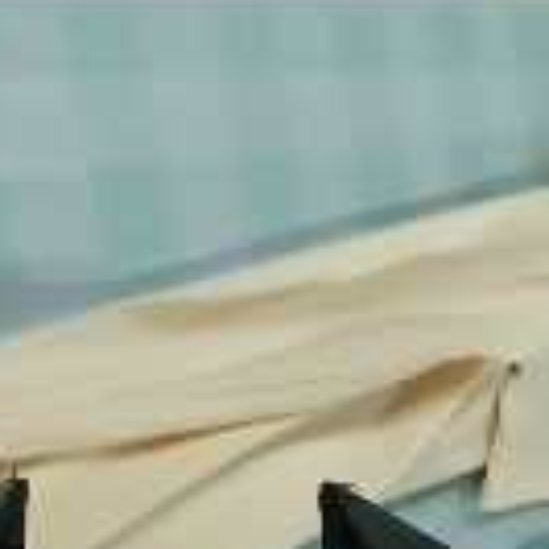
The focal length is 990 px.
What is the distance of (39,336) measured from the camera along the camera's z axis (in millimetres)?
367

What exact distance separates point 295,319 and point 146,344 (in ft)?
0.273

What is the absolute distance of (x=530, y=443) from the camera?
55.9 cm

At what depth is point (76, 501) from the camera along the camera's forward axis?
366 millimetres

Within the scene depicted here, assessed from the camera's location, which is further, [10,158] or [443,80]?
[443,80]

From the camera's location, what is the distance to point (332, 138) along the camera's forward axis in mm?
487

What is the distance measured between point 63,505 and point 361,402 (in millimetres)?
167

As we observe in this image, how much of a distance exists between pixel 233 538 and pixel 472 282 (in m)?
0.209

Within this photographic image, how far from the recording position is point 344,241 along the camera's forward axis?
0.483m

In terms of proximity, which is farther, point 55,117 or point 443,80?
point 443,80

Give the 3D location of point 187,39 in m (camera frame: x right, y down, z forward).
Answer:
(-0.038, -0.101, 0.435)

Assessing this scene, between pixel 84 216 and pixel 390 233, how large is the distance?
0.176m

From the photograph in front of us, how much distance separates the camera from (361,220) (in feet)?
1.616

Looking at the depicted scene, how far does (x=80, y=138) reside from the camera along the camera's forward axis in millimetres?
392

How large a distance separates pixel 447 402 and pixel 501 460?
5.2 centimetres

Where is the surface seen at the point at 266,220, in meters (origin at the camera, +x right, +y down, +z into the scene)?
(-0.004, -0.024, 0.451)

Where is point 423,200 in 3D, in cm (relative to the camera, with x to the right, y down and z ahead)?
(7.6, -3.8, 52.6)

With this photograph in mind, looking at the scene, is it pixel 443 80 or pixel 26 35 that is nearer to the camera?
pixel 26 35

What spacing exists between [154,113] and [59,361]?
114mm

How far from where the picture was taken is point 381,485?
0.477m

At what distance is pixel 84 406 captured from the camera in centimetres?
37.5
